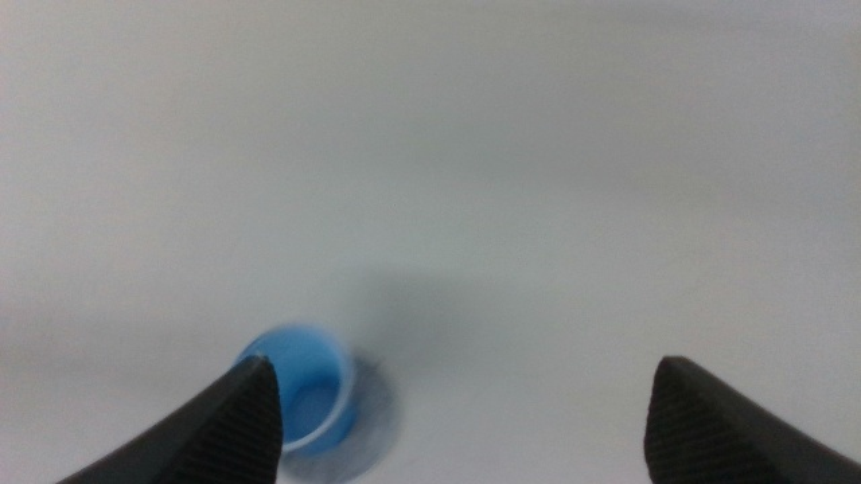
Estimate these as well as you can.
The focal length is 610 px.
**Question:** Relative to the hand, does the cup at column 310, row 358 fall on the left or right?
**Answer:** Left

**Question:** What's the forward offset of the cup at column 310, row 358 from the fingertips along the tool axis? Round it.
**Answer:** 9in

